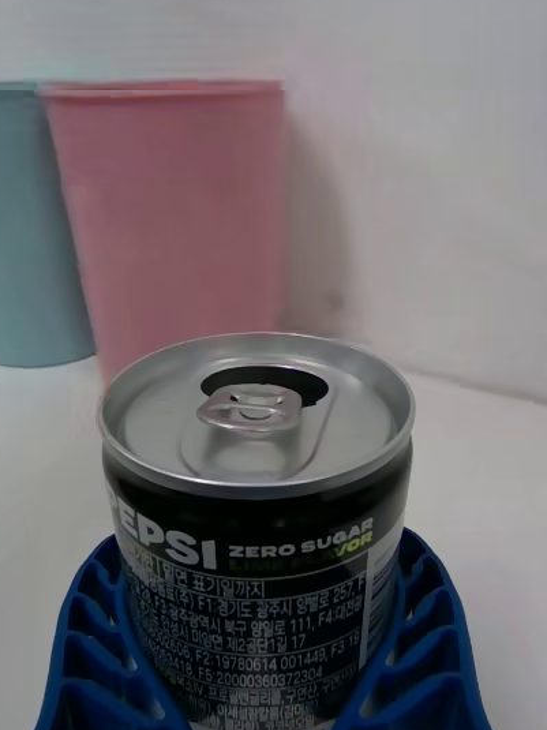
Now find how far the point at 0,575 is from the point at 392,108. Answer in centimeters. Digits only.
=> 38.2
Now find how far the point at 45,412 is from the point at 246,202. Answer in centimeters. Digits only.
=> 22.1
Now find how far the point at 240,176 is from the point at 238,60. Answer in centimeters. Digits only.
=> 14.9
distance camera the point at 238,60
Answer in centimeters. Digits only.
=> 40.8
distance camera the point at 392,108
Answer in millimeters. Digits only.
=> 375
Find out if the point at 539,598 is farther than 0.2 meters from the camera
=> yes
